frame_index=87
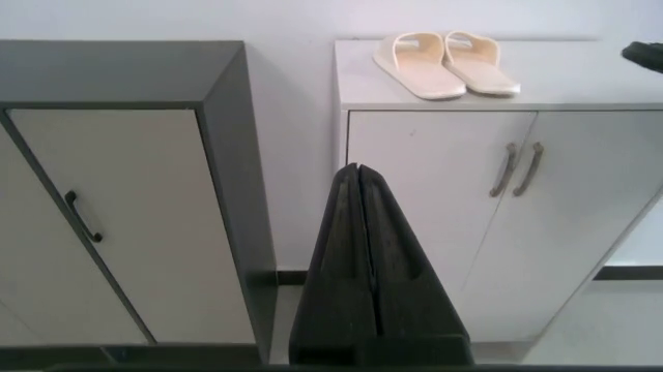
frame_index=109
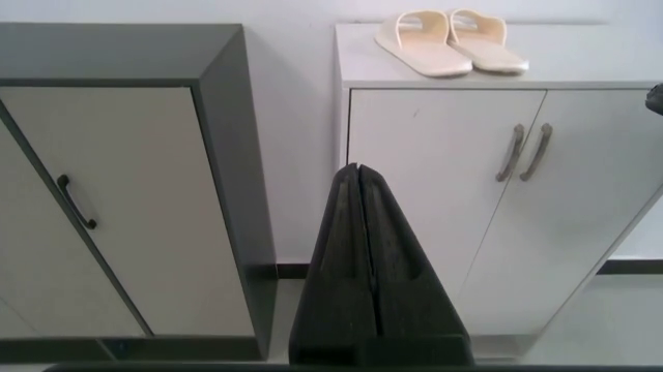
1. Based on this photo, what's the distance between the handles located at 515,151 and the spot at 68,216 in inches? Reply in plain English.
It's about 26.4 inches.
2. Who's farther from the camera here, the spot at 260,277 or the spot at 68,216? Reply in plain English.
Looks like the spot at 260,277.
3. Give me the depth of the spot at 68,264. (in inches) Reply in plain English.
I'd estimate 22.1 inches.
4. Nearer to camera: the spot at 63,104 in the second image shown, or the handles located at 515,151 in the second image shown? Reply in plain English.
Should be the spot at 63,104 in the second image shown.
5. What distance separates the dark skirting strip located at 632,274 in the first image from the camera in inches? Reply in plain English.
The camera is 38.9 inches from the dark skirting strip located at 632,274 in the first image.
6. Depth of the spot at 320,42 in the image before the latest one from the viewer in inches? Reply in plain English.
That's 25.0 inches.
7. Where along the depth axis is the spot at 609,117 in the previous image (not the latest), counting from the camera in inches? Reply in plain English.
It's roughly 18.5 inches from the lens.
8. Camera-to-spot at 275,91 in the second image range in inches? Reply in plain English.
It's roughly 27.6 inches from the lens.
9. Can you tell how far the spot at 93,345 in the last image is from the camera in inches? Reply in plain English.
Maybe 30.9 inches.
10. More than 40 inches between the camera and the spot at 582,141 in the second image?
No
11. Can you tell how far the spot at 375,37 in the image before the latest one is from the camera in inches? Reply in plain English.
24.4 inches.
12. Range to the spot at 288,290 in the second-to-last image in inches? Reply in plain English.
Somewhere near 37.1 inches.
